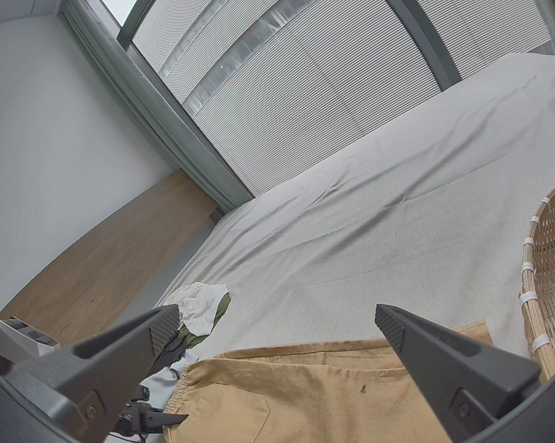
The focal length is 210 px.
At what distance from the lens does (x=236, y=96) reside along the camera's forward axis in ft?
3.756

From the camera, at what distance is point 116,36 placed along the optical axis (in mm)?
955

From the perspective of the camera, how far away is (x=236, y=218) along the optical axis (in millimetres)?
1233

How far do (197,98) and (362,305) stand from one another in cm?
148.5

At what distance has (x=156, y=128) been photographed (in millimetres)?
1207

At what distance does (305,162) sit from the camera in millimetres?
1256

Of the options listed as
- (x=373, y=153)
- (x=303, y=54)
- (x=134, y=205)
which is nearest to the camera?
(x=373, y=153)

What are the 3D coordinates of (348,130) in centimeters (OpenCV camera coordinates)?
(39.2, -49.8, 106.9)

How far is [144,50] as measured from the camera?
1087 millimetres

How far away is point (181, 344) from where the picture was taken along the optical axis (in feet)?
1.595

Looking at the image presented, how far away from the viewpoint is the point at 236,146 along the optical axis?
134.8 cm

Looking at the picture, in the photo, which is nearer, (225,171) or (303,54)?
(303,54)

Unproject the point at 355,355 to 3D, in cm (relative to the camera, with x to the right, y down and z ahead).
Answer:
(9.5, 16.7, 23.1)

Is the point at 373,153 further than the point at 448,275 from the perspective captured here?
Yes

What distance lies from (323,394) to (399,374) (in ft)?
0.274

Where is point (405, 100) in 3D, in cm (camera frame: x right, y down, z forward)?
(67.2, -61.4, 88.8)

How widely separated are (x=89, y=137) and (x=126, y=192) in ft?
1.456

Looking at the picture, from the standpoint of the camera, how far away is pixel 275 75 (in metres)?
1.012

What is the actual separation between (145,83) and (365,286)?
1.591 metres

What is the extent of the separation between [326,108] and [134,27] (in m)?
1.530

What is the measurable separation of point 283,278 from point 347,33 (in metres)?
1.152

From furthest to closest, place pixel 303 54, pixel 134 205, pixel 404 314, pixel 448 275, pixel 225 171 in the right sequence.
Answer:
pixel 225 171 > pixel 134 205 > pixel 303 54 > pixel 448 275 > pixel 404 314

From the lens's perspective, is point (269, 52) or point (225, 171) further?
point (225, 171)
